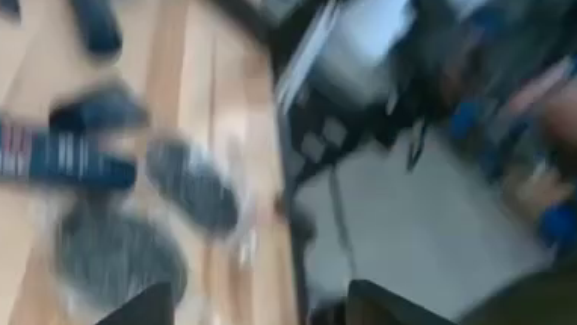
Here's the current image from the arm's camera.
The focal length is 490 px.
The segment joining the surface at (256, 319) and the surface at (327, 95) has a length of 0.442 metres.
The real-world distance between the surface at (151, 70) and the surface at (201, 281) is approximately 0.208 metres.
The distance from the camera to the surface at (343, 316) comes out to 0.386 metres.
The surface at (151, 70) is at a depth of 0.445 metres.
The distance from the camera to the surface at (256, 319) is 0.368 metres.
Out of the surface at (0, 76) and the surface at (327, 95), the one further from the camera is the surface at (327, 95).
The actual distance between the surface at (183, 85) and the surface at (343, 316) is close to 0.260 metres.
